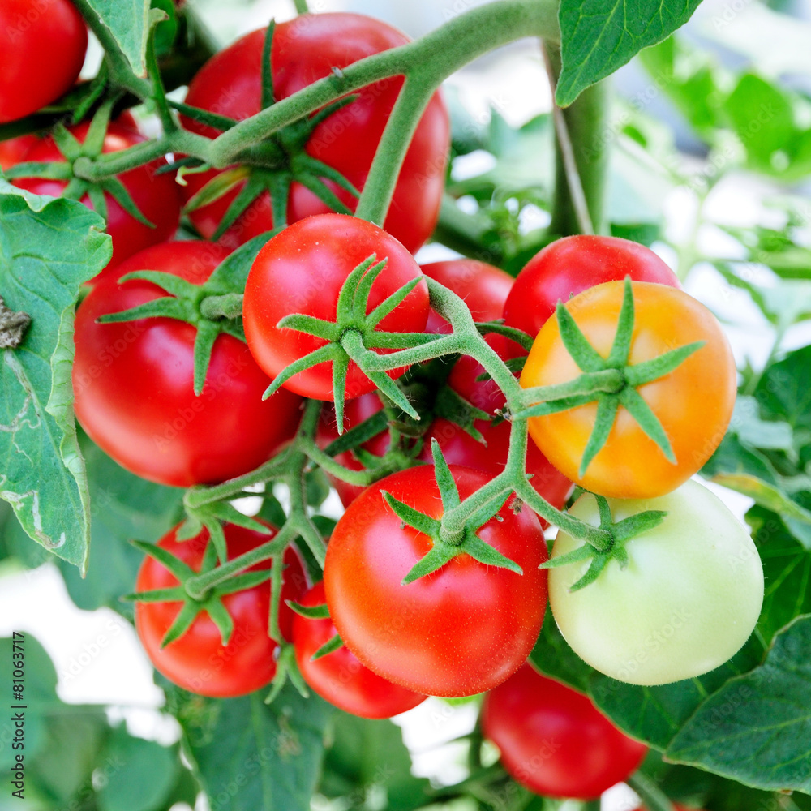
### Give the depth of the green tomato near x=662, y=591 relative to the camera. Measure in cm. No need to be exact. Reply in plain English.
The green tomato near x=662, y=591 sits 32 cm from the camera.

### Could you estimate how far the point at x=178, y=328 is from the camera? Measure in cm. No need to be exact. Reply in plain English.
The camera sees the point at x=178, y=328 at a depth of 39 cm.

### Work out whether the point at x=254, y=187 or the yellow-orange tomato near x=667, y=395 is the more distant one. Reply in plain English.
In this photo, of the point at x=254, y=187 and the yellow-orange tomato near x=667, y=395, the more distant one is the point at x=254, y=187.

### Compare the point at x=658, y=20 with the point at x=55, y=2: which one is closer to the camera? Reply in plain English.
Of the point at x=55, y=2 and the point at x=658, y=20, the one nearer the lens is the point at x=658, y=20.

### If you stretched a string from the green tomato near x=662, y=591 straight to the yellow-orange tomato near x=667, y=395, how long would it be? Measure in cm. No need to be exact. Reply in plain English.
The green tomato near x=662, y=591 and the yellow-orange tomato near x=667, y=395 sit about 5 cm from each other.

### Quick check: how far is the point at x=254, y=187 from the point at x=658, y=20? Measure in cm. No need to be exact. Reply in plain English.
The point at x=658, y=20 lies at a distance from the point at x=254, y=187 of about 14 cm.

